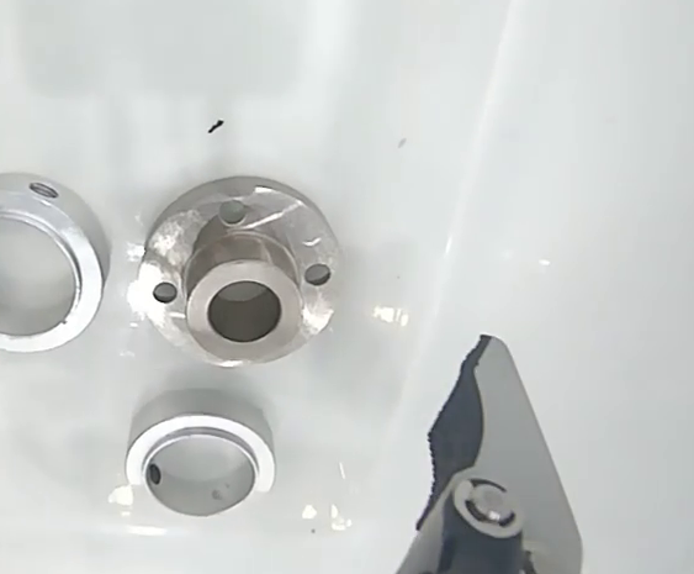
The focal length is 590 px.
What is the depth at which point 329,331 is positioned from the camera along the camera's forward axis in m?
0.187

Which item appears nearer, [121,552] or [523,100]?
[523,100]

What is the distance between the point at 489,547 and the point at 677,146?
0.140 meters

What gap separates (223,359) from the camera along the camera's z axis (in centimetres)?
15.9

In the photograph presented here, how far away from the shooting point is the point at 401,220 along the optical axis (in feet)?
0.576

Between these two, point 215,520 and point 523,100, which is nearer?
point 523,100

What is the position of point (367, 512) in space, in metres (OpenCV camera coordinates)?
(0.008, 0.084, 0.229)

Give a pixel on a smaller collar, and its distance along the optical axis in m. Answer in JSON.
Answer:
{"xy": [199, 417], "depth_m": 0.180}

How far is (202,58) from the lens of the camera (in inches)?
5.60

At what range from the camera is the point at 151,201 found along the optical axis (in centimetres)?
15.6

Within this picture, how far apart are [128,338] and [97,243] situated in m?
0.035

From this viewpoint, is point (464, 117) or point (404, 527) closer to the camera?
point (464, 117)

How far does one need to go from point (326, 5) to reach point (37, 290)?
0.108 metres

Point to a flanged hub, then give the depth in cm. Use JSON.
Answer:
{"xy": [184, 242], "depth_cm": 15.7}

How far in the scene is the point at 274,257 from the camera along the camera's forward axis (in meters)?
0.149

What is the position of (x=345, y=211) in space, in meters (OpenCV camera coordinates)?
(-0.001, -0.021, 0.171)

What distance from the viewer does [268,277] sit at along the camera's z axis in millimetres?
148

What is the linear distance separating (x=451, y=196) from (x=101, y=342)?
10.9 centimetres

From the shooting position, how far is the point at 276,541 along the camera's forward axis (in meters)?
0.228
